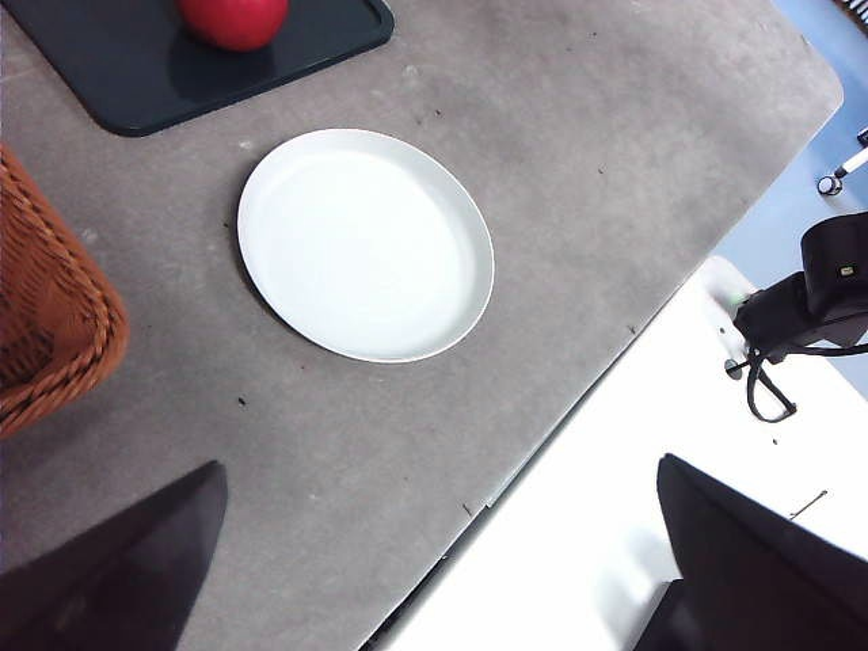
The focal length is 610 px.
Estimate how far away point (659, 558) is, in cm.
44.7
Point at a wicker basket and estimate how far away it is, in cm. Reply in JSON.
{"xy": [64, 331], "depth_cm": 32.2}
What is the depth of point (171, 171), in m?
0.416
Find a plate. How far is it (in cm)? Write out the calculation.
Position in the image: (366, 243)
Edges: (246, 185), (486, 305)
Size in pixels = sqrt((486 - 246)^2 + (305 - 185)^2) = 268 px
Real size: about 18.8 cm
Depth = focal length * real size / size in pixels = 610 * 18.8 / 268 = 42.8 cm
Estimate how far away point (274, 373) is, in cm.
39.0
